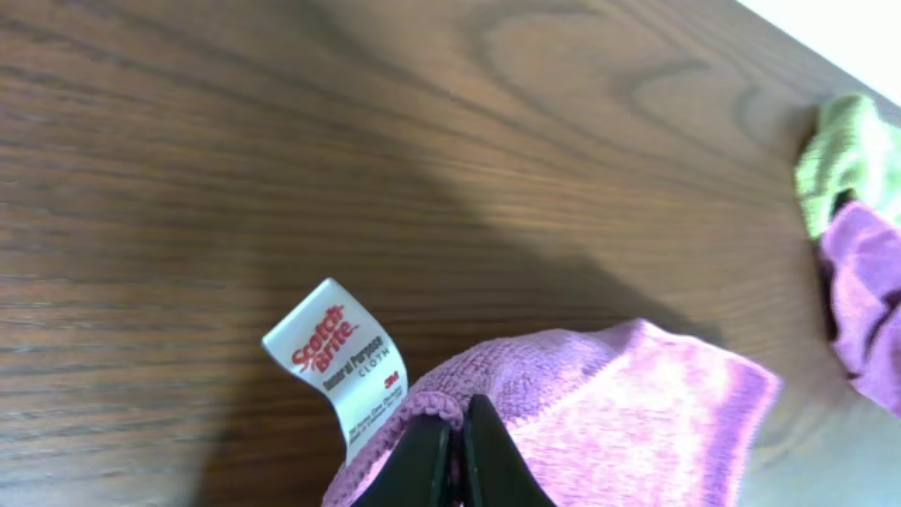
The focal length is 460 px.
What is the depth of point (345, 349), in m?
0.161
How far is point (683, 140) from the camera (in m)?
0.298
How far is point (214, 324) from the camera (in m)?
0.146
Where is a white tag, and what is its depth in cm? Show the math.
Pixel: (330, 344)
Endpoints: (315, 386), (388, 335)
Span in the image = √((388 - 315)² + (386 - 335)²) = 89 px
True span ≈ 3.0 cm
Distance from the camera = focal length × true span / span in the image = 460 × 3.0 / 89 = 15.5 cm
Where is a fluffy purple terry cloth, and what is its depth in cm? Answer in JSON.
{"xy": [862, 240], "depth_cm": 39.3}
